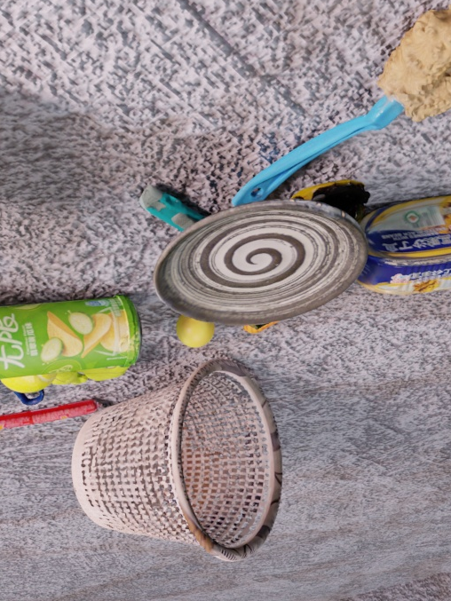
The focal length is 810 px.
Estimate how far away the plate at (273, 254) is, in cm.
67.2
